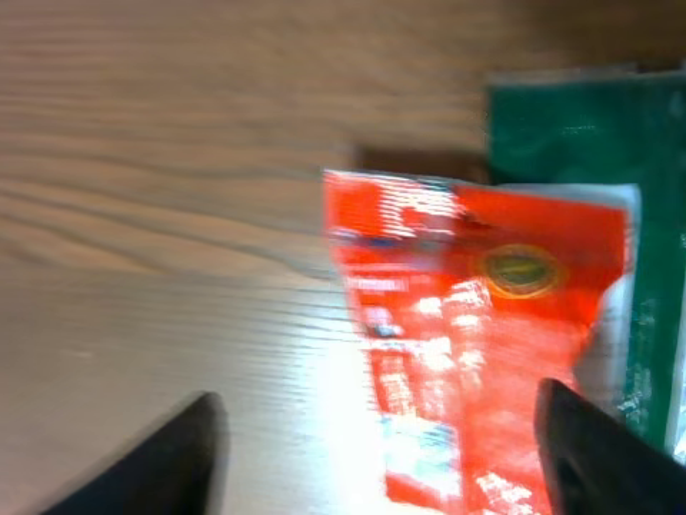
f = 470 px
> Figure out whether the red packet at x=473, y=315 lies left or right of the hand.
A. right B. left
A
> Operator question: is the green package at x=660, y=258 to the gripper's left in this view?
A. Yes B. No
B
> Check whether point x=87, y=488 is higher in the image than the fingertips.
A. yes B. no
B
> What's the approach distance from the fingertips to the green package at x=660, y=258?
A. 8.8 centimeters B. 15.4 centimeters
A
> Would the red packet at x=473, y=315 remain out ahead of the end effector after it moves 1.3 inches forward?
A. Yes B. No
A
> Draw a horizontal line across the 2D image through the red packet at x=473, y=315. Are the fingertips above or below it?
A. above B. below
B
